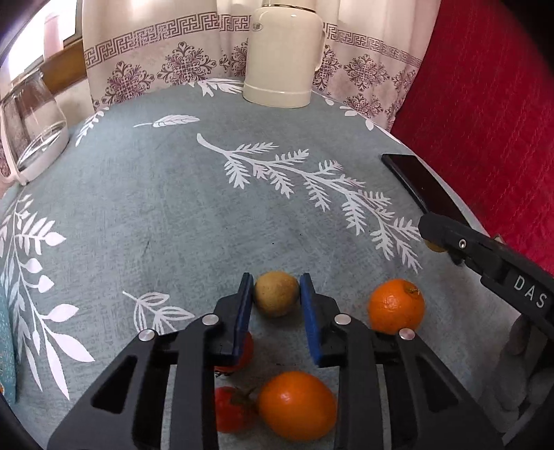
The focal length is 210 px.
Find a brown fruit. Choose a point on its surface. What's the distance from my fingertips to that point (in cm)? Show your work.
Where the fingertips would meet: at (274, 282), depth ≈ 13.1 cm
Brown fruit: at (276, 294), depth ≈ 10.9 cm
Forward = object depth - fingertip depth = 10.9 - 13.1 = -2.2 cm
Right of the fingertips ≈ 0.1 cm
Down from the fingertips ≈ 0.1 cm
Total distance = √(forward² + right² + down²) = √((-2.2)² + 0.1² + 0.1²) = 2.2 cm
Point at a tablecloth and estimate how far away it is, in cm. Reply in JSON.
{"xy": [172, 207], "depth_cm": 16.4}
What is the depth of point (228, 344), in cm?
6.8
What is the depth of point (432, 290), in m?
0.137
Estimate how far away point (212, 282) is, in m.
0.131
